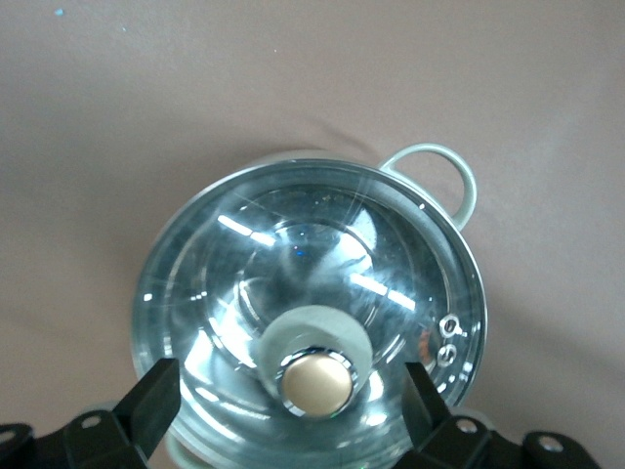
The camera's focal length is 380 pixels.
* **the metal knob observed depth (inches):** 8
